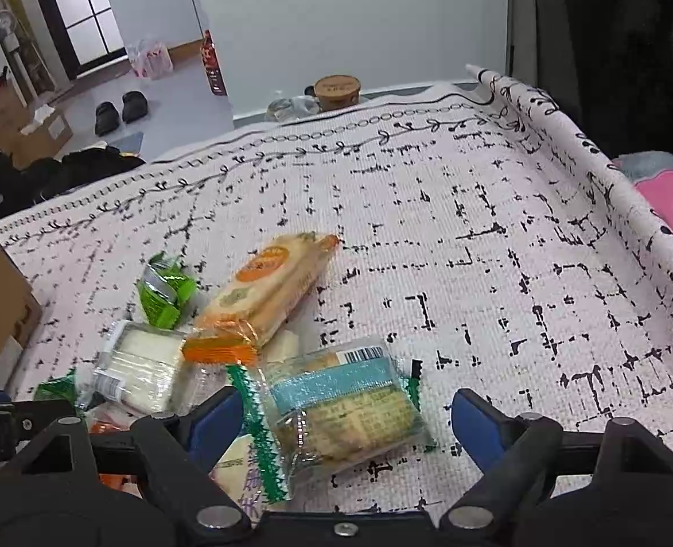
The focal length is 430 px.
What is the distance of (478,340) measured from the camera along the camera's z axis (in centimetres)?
20.9

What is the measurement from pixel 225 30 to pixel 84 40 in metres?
2.185

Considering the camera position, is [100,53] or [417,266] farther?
[100,53]

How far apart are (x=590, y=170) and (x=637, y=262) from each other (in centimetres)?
6.3

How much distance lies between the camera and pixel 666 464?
59 millimetres

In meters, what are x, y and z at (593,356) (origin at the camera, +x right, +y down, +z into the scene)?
(0.129, 0.041, 0.184)

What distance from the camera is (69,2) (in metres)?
2.123

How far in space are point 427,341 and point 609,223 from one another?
0.139 m

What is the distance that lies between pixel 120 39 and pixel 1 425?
3.211 m

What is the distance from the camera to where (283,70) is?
1.238 metres

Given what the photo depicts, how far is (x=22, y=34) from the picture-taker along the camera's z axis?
6.693 ft

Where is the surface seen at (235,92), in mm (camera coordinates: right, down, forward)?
(-330, -592, 1285)

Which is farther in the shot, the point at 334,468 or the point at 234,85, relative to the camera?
the point at 234,85

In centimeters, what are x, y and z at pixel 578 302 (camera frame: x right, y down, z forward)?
(13.1, 1.5, 20.6)

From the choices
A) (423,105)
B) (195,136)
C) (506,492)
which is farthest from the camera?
(195,136)

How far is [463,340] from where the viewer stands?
0.210 meters

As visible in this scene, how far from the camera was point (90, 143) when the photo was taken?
5.315 ft

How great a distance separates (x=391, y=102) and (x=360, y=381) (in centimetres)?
31.0

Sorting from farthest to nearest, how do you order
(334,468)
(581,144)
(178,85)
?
1. (178,85)
2. (581,144)
3. (334,468)

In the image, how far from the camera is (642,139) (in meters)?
0.235

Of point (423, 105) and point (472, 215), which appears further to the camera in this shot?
point (423, 105)

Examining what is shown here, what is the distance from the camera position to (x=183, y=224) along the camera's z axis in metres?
0.326

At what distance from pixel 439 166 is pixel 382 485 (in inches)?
8.98
